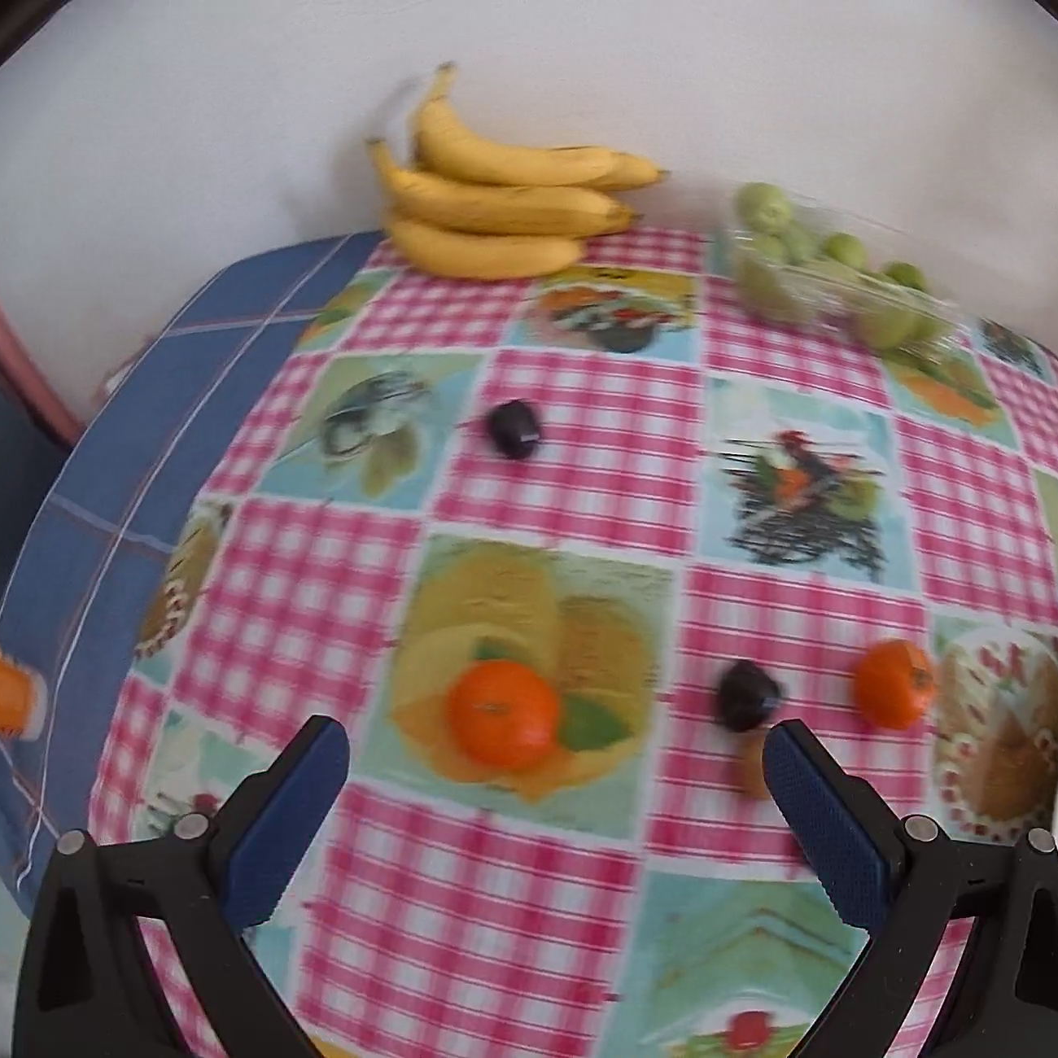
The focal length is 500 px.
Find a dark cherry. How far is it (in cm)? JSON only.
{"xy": [513, 424], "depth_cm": 23.2}
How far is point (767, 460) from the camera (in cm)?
23.5
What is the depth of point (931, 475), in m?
0.223
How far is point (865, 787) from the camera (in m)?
0.074
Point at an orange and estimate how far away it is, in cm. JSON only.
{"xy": [504, 714], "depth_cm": 16.2}
